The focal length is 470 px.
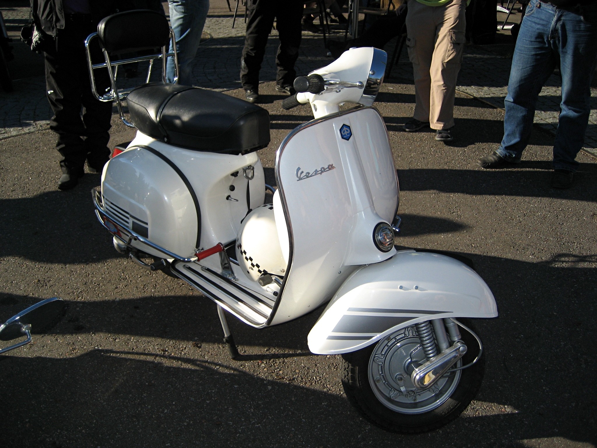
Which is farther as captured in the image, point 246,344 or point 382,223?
point 246,344

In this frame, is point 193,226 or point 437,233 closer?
point 193,226

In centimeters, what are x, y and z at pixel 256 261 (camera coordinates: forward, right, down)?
(224, -20, 18)

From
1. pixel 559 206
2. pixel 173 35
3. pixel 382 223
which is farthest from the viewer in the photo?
pixel 559 206

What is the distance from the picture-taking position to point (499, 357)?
2344 millimetres

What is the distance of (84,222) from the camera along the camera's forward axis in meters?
3.36

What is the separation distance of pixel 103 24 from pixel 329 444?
2.30 meters

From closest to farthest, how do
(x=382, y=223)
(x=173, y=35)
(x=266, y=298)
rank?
(x=382, y=223), (x=266, y=298), (x=173, y=35)

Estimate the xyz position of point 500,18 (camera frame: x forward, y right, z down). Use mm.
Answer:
(9578, 4077, -4154)

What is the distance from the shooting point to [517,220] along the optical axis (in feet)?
11.2

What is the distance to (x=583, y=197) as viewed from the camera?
3678 millimetres

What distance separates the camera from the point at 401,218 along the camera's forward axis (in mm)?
3318

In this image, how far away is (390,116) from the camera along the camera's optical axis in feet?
16.6

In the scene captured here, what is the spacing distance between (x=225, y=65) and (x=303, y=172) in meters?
5.26

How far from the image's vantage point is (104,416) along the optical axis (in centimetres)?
205

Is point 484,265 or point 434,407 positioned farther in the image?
point 484,265

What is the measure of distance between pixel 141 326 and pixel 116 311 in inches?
8.2

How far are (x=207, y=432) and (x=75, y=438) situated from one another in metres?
0.54

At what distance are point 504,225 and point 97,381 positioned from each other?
9.02 ft

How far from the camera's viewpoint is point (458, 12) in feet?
13.1

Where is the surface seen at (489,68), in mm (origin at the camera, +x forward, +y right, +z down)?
(6551, 2644, -2143)

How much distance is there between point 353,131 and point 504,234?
1.84m

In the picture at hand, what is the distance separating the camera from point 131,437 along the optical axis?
1.96m
